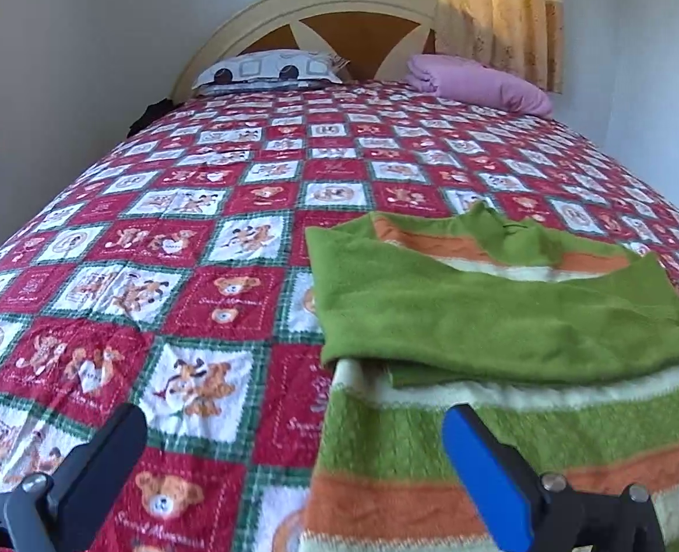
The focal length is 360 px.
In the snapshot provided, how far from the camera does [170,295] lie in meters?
0.295

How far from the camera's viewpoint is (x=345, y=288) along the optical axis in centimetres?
28.7

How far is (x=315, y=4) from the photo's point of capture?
133.6 cm

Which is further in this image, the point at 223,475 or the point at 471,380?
the point at 471,380

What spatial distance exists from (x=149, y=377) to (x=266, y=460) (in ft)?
0.356

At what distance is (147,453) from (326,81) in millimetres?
1370

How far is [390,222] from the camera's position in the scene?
358 millimetres

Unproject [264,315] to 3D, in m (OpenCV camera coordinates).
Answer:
(-0.059, 0.032, 0.278)

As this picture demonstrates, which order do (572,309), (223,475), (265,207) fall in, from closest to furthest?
(223,475), (572,309), (265,207)

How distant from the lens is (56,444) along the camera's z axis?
163 mm

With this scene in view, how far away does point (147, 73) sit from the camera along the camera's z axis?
1490 mm

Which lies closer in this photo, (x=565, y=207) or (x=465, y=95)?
(x=565, y=207)

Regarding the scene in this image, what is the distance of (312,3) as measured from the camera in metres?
1.329

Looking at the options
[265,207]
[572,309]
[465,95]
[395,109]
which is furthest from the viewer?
[465,95]

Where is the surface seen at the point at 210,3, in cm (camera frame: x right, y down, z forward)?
(-57.2, -138.0, 130.9)

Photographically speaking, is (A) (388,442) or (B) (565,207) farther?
(B) (565,207)

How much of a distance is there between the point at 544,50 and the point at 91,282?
2099 millimetres

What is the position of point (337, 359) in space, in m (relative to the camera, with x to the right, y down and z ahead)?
(-0.001, 0.052, 0.221)

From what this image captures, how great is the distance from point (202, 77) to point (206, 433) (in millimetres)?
1490

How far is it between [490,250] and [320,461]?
0.917 ft

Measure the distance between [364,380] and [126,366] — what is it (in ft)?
0.570

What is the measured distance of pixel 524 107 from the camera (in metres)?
1.160

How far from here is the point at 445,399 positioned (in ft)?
0.695
